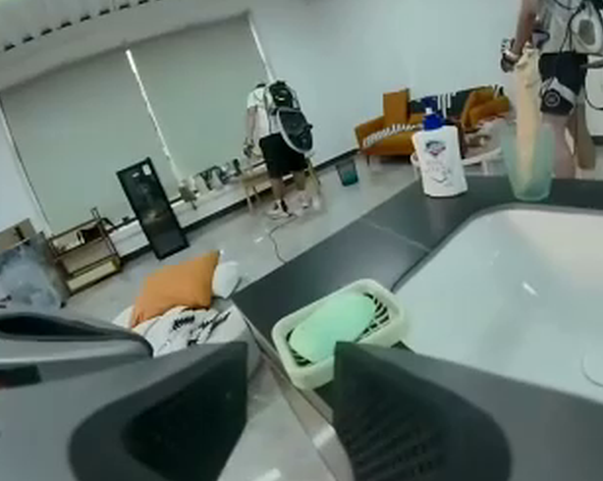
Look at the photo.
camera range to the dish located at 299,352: 0.9 feet
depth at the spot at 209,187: 11.6 feet
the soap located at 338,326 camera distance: 0.8 feet
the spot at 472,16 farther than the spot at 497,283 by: 5.8 feet
